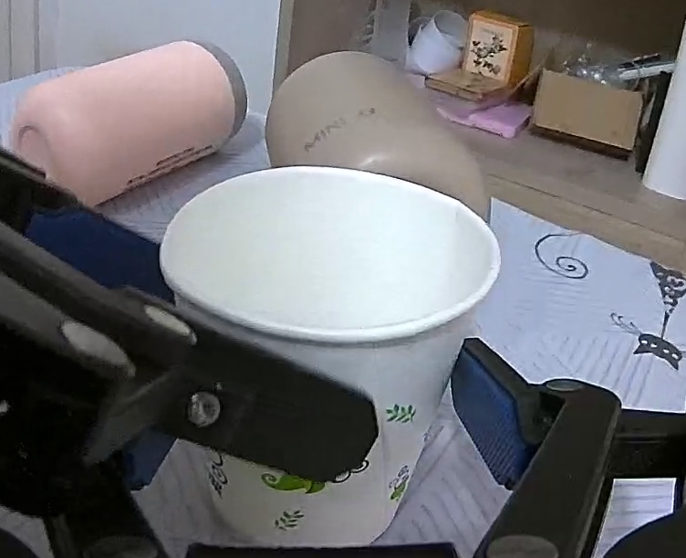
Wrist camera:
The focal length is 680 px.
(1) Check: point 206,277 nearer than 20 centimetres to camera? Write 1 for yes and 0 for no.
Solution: 1
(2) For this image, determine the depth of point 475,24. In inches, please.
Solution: 31.1 inches
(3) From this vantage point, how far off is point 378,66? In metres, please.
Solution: 0.278 metres
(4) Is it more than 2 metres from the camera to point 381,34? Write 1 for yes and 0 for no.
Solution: 0
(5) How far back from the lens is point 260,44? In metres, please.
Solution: 1.151 metres
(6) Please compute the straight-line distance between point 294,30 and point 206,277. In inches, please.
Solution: 25.7 inches
